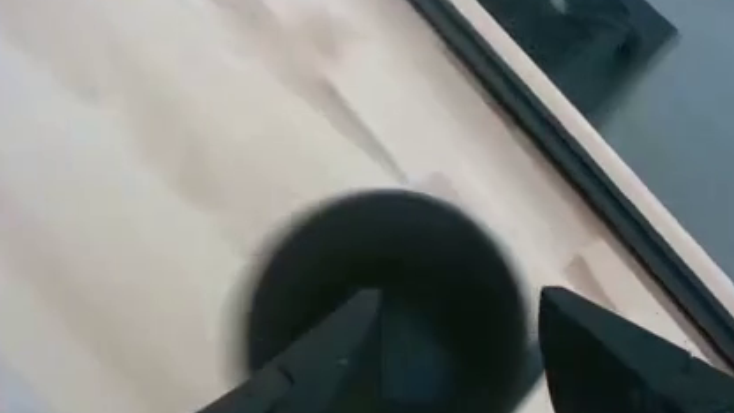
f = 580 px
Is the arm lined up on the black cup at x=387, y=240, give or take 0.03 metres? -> Yep.
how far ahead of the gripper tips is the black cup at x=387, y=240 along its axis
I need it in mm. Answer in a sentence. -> The forward offset of the black cup at x=387, y=240 from the gripper's fingertips along the tool axis is 44 millimetres.
